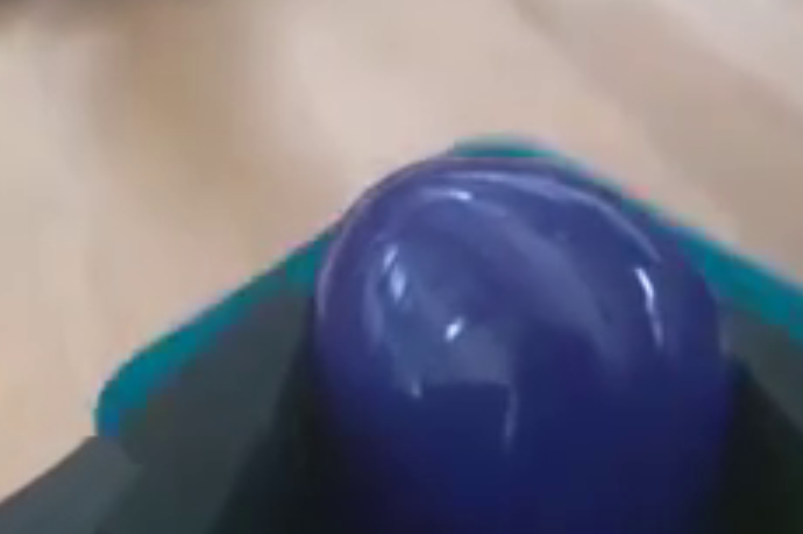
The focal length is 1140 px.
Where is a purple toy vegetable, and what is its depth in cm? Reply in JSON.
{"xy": [511, 410], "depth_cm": 8.0}
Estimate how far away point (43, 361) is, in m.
0.35
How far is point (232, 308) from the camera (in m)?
0.26
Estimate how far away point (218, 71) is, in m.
0.47
